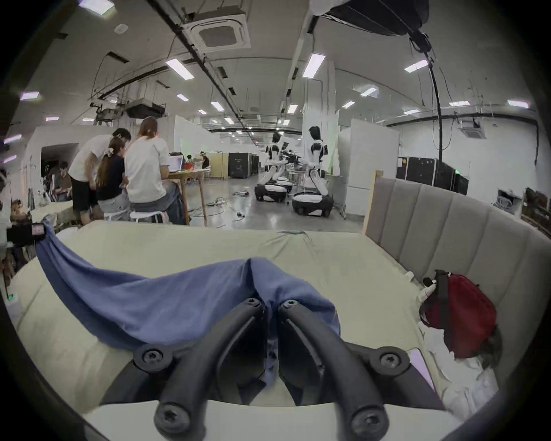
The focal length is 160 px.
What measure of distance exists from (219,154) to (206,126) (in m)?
1.720

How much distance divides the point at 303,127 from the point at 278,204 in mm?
3446

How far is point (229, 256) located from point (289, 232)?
1.165ft

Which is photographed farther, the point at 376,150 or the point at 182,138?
the point at 182,138

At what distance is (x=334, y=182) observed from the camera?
330.0cm

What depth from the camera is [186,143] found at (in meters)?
5.911

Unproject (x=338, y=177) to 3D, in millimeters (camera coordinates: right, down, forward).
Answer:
(1277, -892, 3088)

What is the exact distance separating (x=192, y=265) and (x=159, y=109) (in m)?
7.545

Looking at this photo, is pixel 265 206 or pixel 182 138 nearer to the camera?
pixel 265 206

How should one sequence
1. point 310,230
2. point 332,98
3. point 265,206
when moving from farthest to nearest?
point 332,98, point 265,206, point 310,230

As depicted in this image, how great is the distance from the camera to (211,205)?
2.977m

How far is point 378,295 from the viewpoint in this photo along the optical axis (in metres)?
0.404

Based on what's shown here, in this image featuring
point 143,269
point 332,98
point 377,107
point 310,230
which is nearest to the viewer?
point 143,269

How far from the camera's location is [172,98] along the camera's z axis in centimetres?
476.7

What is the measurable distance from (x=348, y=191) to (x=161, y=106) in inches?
298.40

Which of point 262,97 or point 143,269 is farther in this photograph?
point 262,97

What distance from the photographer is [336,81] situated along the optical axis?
441.0 cm

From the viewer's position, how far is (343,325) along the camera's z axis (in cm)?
32.1

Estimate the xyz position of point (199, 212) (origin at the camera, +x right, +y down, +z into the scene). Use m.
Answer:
(-1.301, -0.146, 2.578)

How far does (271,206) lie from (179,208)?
1.956 metres

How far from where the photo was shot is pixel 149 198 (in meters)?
1.056

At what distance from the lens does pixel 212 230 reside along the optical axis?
2.692 feet

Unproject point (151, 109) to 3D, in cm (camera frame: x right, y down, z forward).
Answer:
(-478.0, -429.3, 409.3)
